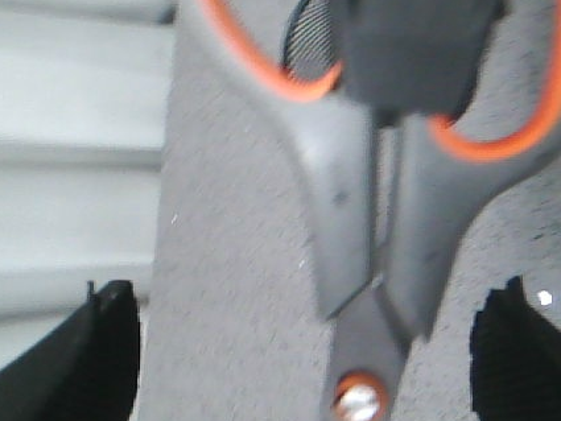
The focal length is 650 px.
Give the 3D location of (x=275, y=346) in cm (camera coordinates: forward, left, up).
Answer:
(51.5, 0.4, -10.4)

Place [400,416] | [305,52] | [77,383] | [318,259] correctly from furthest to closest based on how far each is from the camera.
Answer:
[400,416] → [305,52] → [318,259] → [77,383]

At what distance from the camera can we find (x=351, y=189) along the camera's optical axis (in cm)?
10.7

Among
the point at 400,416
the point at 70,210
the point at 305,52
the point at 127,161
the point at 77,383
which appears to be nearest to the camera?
the point at 77,383

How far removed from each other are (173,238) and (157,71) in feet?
0.53

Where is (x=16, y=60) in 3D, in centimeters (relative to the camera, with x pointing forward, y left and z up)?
(52.9, 21.3, 12.2)

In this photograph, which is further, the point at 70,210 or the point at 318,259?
the point at 70,210

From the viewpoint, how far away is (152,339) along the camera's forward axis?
0.62 meters

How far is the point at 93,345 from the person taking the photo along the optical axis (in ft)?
0.32

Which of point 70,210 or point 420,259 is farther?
point 70,210

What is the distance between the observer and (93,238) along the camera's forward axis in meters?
0.60

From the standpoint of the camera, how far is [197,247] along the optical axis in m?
0.59

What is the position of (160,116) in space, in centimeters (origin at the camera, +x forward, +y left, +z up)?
(63.9, 11.8, 9.2)

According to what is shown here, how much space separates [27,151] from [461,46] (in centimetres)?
53.6

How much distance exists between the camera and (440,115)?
103 mm

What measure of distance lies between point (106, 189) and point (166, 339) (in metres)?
0.15

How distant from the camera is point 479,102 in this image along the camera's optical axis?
1.312ft

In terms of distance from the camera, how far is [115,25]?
604mm

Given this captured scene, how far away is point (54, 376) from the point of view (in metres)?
0.09

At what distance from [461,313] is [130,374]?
1.054ft

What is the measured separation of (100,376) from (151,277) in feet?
1.78

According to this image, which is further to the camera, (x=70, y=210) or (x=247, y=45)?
(x=70, y=210)

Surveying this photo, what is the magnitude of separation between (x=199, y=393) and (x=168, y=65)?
12.02 inches
